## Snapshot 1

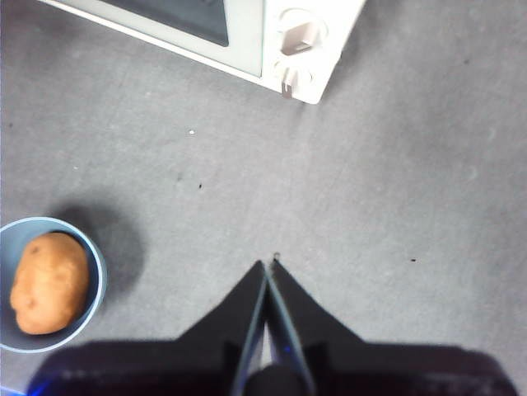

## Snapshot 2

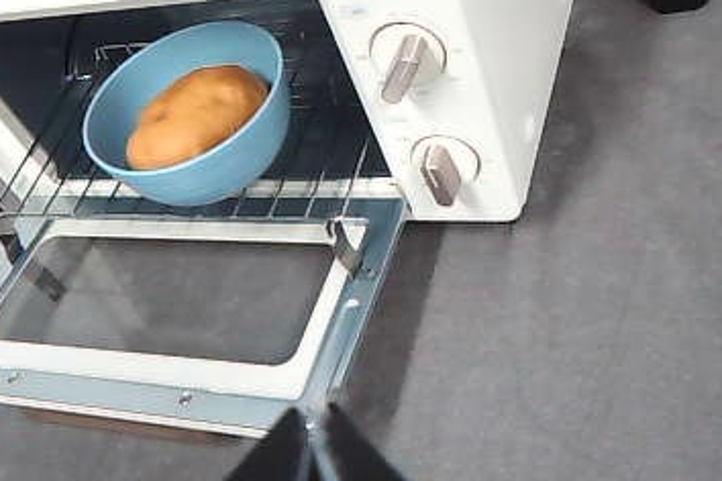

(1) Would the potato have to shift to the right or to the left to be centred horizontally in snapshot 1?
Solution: Right
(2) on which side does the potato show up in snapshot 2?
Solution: Left
